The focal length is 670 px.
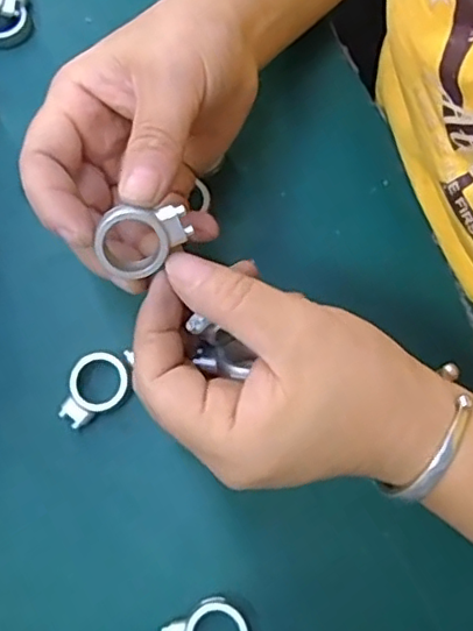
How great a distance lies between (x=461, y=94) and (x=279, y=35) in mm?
99

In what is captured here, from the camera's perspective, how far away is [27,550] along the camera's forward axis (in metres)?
0.300

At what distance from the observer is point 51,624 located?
0.296m

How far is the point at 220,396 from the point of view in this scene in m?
0.230

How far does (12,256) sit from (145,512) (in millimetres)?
136

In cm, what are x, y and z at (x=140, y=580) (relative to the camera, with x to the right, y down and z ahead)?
(-4.0, 10.8, 29.8)

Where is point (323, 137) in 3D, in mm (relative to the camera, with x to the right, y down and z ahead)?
(45, -92, 340)

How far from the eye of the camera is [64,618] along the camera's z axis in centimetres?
29.7

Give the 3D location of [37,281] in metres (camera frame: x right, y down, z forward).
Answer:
(-0.096, -0.017, 0.328)

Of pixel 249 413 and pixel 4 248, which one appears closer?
pixel 249 413

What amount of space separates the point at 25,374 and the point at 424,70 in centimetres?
21.9

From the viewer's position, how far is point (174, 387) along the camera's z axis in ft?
0.759

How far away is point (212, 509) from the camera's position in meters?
0.306

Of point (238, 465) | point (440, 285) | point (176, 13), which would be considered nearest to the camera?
point (238, 465)

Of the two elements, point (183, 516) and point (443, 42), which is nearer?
point (443, 42)

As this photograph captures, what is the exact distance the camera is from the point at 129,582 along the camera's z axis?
29.8cm

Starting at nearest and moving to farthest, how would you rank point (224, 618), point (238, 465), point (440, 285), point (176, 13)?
point (238, 465), point (176, 13), point (224, 618), point (440, 285)

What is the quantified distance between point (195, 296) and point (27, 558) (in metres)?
0.143

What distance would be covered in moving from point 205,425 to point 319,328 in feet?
0.161

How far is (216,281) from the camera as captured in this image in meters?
0.235

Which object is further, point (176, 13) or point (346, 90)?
point (346, 90)

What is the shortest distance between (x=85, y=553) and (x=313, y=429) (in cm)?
13.4

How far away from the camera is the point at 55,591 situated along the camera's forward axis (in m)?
0.298
